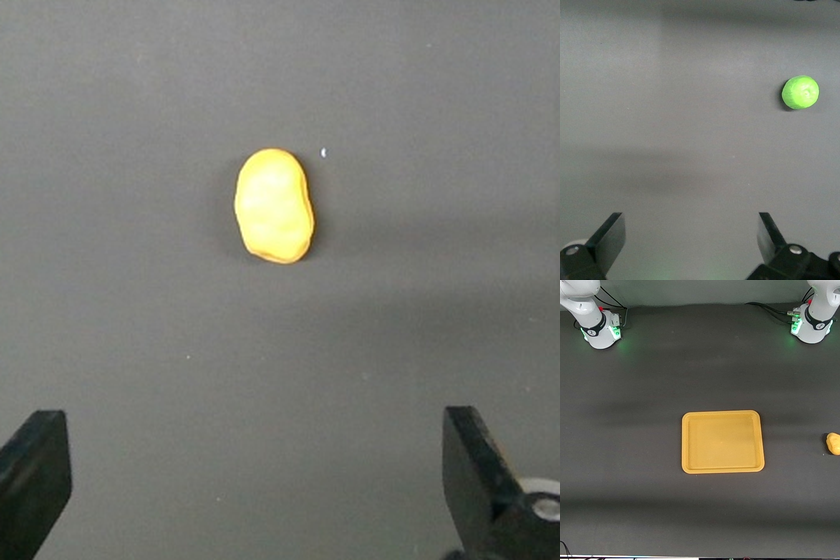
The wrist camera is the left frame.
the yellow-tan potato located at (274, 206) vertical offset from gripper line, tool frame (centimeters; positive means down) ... -3
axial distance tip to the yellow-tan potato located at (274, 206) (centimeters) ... 35
